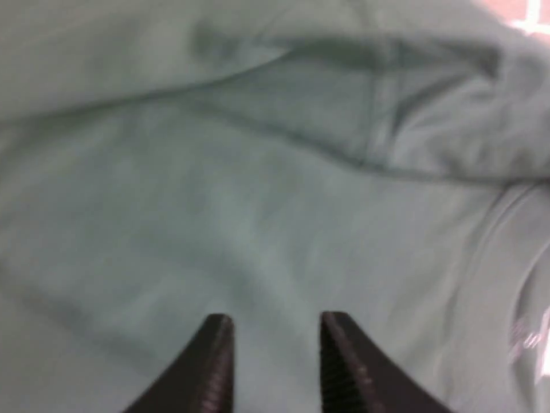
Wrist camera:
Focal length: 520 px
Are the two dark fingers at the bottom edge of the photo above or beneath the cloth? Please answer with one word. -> Above
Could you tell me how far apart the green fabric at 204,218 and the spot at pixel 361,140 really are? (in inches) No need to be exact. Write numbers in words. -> Three inches
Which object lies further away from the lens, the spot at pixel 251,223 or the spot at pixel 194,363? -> The spot at pixel 251,223
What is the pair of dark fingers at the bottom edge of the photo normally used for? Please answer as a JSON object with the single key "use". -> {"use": "grasping and holding objects"}
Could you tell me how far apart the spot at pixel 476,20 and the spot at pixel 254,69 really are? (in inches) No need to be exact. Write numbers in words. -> Five inches
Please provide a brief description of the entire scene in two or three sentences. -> A greyish-green piece of fabric with folds and seams fills most of the view, and the image is somewhat blurred. Two dark gripper fingers extend into the view from the bottom edge. A small area of a pinkish surface with pale lines is visible in the top right corner.
